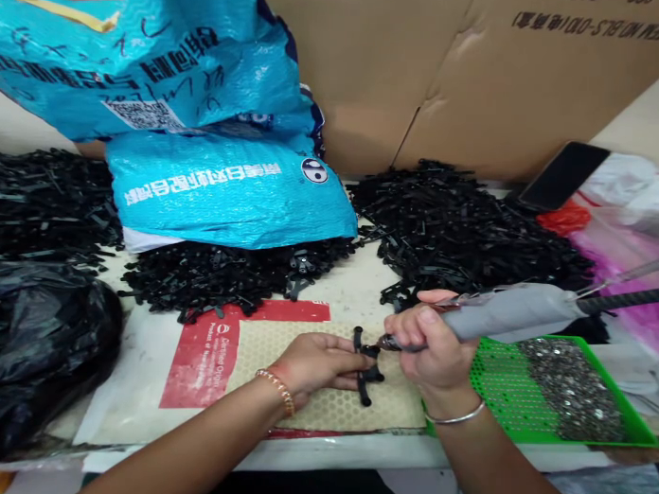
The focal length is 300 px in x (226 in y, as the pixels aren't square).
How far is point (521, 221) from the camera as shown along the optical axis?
527 millimetres

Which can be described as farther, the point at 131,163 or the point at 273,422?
the point at 131,163

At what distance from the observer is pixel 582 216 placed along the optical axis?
0.62m

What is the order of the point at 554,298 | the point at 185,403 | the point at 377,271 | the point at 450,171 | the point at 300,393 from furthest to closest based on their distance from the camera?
the point at 450,171
the point at 377,271
the point at 185,403
the point at 300,393
the point at 554,298

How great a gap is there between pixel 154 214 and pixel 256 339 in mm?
261

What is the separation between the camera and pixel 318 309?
461 mm

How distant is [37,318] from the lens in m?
0.27

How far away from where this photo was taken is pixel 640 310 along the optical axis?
47.2 cm

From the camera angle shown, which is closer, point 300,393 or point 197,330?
point 300,393

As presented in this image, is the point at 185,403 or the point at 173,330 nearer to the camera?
the point at 185,403

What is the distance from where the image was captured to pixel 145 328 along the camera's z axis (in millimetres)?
395

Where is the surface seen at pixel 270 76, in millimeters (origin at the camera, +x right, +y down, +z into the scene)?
(-67, -256, 312)

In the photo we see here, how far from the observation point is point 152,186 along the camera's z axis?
1.212 ft

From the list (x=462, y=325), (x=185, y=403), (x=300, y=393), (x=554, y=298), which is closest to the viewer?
(x=554, y=298)

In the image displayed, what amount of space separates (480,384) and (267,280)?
0.33 m

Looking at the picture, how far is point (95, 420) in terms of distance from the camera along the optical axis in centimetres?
31.8

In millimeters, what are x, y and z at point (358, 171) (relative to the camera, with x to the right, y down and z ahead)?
(60, -217, 635)

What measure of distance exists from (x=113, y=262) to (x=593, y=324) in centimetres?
75.2

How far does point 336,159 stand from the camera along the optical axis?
0.60 meters

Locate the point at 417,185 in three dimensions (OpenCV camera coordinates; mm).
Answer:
(168, -160, 585)

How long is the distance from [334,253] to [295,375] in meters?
0.24

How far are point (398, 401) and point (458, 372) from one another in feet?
0.45

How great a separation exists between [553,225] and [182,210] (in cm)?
67.4
